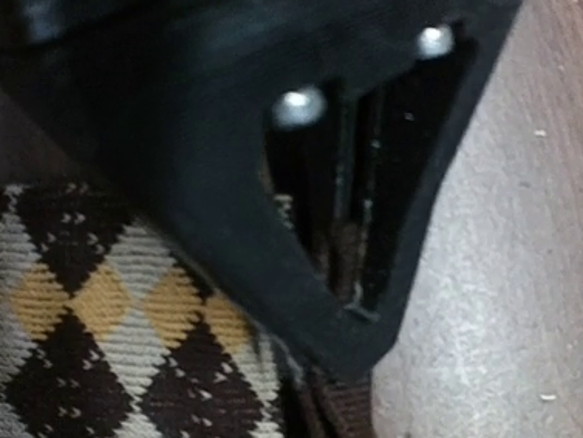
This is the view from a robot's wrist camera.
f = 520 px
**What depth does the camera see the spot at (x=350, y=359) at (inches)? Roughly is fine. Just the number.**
3

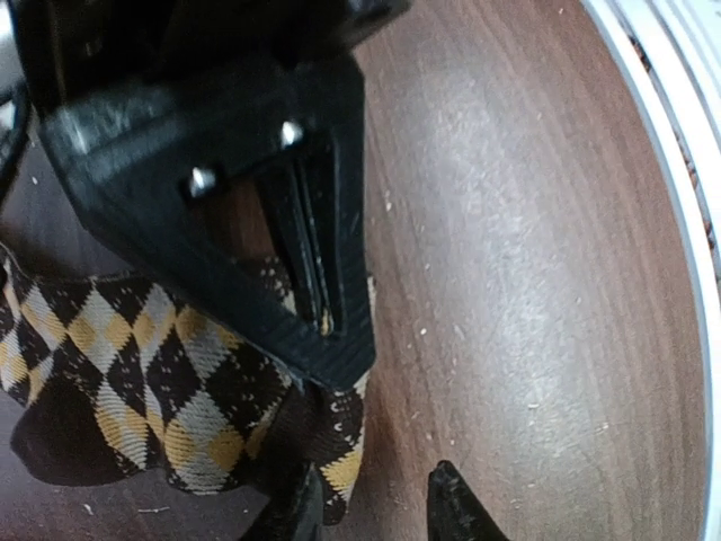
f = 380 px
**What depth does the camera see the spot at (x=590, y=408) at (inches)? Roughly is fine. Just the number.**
5

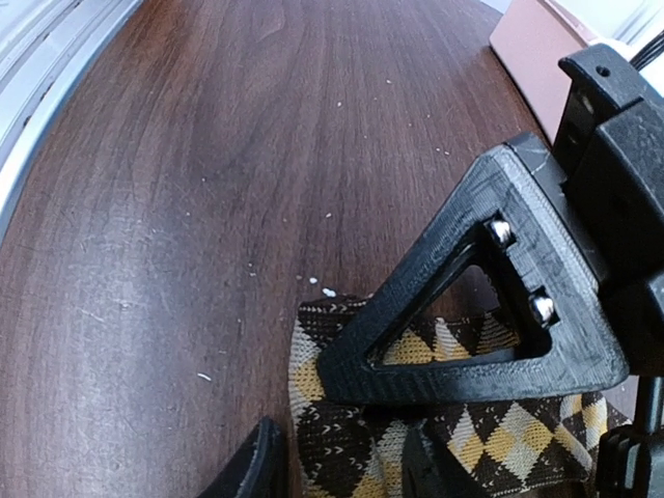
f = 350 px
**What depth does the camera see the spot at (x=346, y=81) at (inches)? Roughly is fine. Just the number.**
7

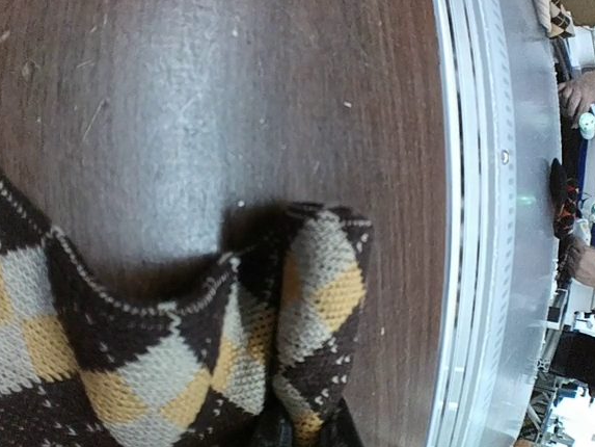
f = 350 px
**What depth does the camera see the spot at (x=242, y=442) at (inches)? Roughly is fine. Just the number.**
3

